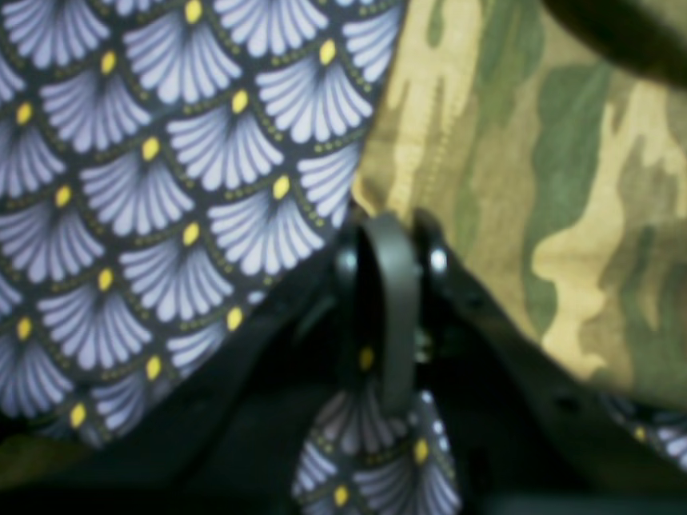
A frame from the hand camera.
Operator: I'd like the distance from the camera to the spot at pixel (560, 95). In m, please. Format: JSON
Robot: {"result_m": 0.112}
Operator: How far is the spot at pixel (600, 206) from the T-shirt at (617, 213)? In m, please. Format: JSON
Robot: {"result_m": 0.005}
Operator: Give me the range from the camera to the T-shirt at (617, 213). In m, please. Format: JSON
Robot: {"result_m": 0.111}
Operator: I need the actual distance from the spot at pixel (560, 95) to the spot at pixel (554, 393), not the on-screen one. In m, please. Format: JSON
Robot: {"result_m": 0.086}
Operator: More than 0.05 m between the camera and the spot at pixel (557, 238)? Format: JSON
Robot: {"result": true}
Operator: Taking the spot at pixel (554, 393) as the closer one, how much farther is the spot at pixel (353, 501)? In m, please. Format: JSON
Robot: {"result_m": 0.060}
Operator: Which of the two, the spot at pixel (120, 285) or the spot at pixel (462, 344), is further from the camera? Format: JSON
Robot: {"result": "spot at pixel (120, 285)"}
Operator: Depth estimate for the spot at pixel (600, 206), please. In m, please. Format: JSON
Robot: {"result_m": 0.112}
